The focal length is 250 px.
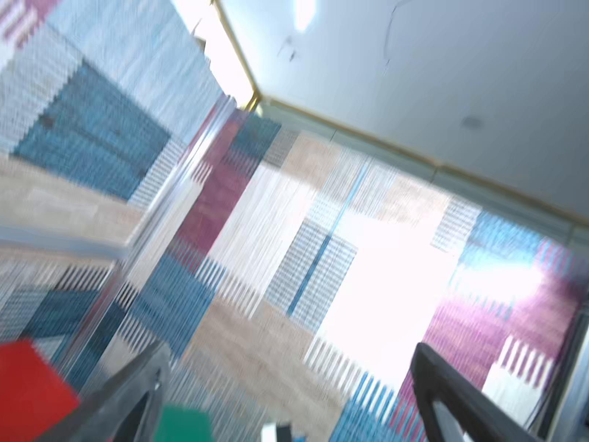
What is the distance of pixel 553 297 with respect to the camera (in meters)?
0.515

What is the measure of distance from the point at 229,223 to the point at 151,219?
0.809 ft

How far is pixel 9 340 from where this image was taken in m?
0.577

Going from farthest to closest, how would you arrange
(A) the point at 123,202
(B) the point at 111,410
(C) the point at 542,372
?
1. (A) the point at 123,202
2. (C) the point at 542,372
3. (B) the point at 111,410

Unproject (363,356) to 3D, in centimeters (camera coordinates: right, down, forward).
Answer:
(15.4, 28.4, 56.4)

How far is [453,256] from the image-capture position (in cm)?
56.8

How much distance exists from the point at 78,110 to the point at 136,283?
0.461m

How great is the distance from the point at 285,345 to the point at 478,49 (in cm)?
127.5

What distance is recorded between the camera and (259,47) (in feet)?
5.362

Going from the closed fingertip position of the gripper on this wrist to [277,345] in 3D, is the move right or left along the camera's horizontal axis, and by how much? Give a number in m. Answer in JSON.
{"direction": "left", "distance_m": 0.042}

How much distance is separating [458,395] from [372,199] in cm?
59.0

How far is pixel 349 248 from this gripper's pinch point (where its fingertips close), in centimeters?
54.0

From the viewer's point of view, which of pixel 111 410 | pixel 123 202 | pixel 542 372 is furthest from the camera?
pixel 123 202

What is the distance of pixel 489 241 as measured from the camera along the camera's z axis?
55.9 centimetres

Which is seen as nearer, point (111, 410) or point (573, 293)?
point (111, 410)

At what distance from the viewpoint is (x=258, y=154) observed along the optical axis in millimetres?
729

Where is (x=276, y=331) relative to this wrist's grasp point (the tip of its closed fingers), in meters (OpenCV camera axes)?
(-0.044, 0.207, 0.519)

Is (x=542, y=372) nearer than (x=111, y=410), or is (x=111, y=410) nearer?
(x=111, y=410)

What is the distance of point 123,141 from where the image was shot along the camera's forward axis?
22.74 inches

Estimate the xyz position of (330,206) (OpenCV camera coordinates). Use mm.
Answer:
(94, -37, 651)

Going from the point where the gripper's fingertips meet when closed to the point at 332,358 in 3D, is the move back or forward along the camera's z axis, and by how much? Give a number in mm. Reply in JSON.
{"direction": "forward", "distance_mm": 479}

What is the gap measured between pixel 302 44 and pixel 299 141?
104.1 cm

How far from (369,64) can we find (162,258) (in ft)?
4.334

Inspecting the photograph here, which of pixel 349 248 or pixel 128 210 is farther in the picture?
pixel 128 210

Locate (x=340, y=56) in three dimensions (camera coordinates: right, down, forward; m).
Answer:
(0.256, -0.859, 1.356)

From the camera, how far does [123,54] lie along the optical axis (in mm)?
493

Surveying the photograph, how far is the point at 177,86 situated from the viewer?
0.621 m
